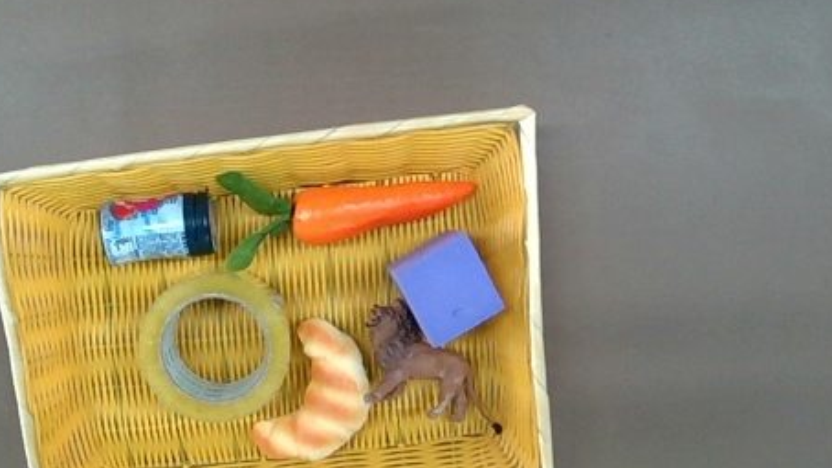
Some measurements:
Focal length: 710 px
Query: If the left and right halves of the photo were swapped, would the small labelled bottle at (x=173, y=226) end up in the left half?
Result: no
Query: Bucketing x into two bins where bin 0 is the left half, which does the small labelled bottle at (x=173, y=226) fall in, column 0 or column 1?
Result: column 0
